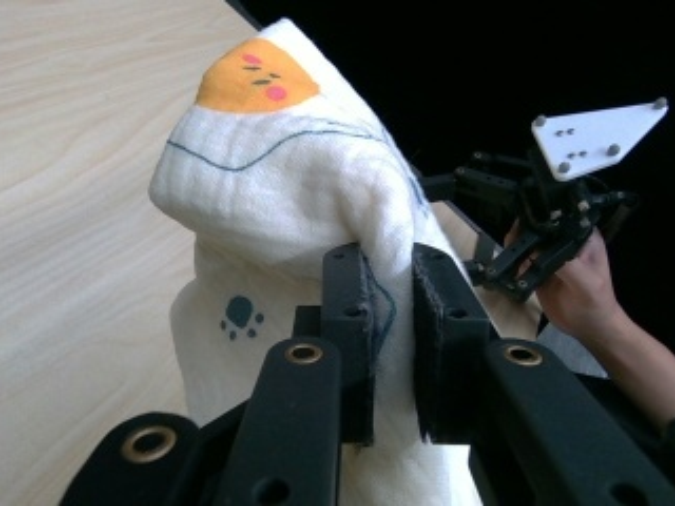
Input: Report the depth value at the cloth @ (287, 199). Use cm. Number only.
Output: 11.5
Input: The spot at (235, 334) closer than 20 centimeters to the lens?
Output: Yes.
Input: Which one is more distant from the lens: the spot at (351, 351) or the spot at (26, 239)?
Output: spot at (26, 239)
Input: i need the depth for the spot at (564, 142)
Use cm. Number only.
Output: 30.0
